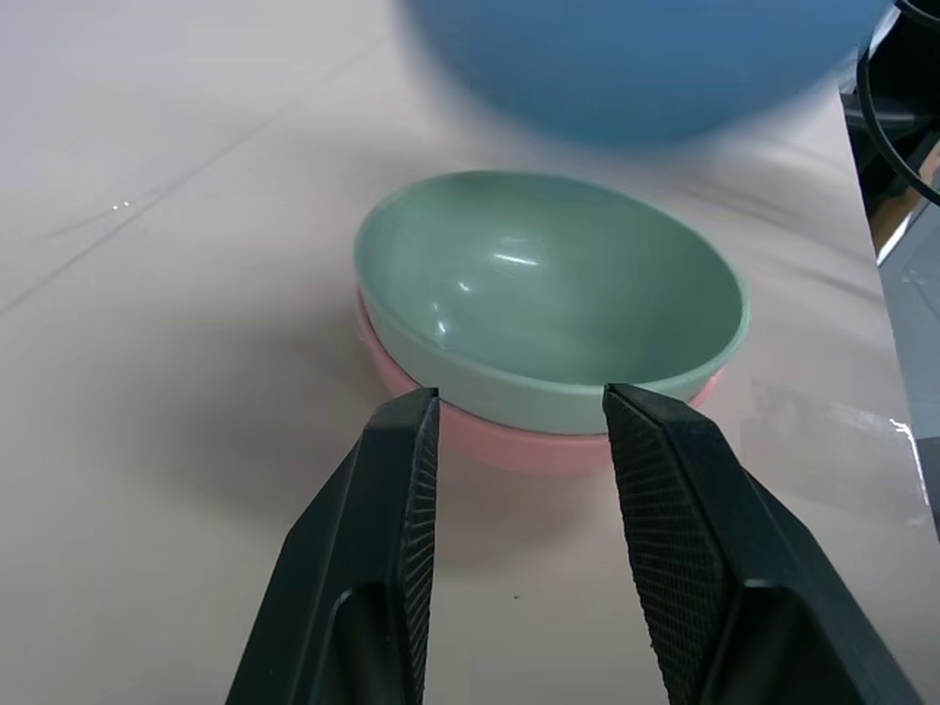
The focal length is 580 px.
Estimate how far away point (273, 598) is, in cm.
6.2
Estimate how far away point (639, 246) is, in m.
0.243
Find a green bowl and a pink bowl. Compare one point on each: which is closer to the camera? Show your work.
Green bowl: at (544, 294), depth ≈ 25.7 cm
Pink bowl: at (500, 442), depth ≈ 17.1 cm
Comparison: 17.1 < 25.7
Closer: pink bowl
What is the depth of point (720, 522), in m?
0.062
